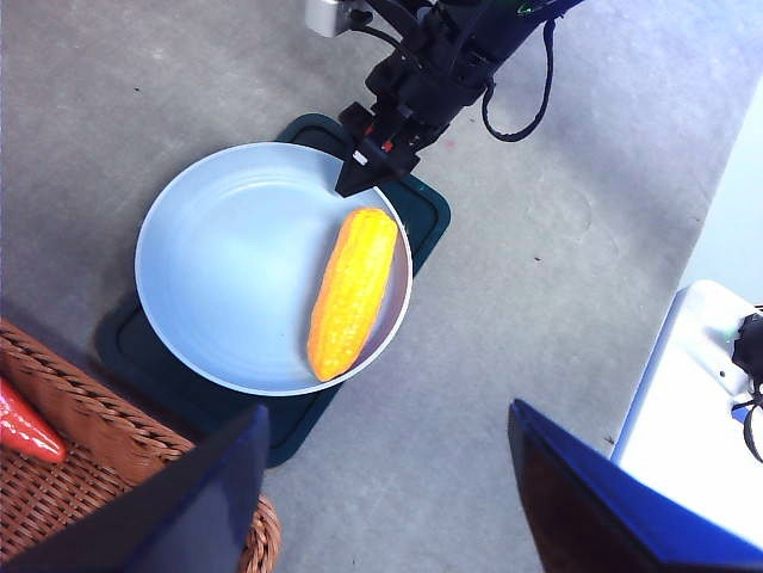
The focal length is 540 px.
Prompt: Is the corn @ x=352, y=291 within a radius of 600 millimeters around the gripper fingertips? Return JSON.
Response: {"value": true}

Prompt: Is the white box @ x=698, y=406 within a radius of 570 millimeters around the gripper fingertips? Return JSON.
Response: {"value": true}

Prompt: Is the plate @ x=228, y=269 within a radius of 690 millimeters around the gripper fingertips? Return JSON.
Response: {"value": true}

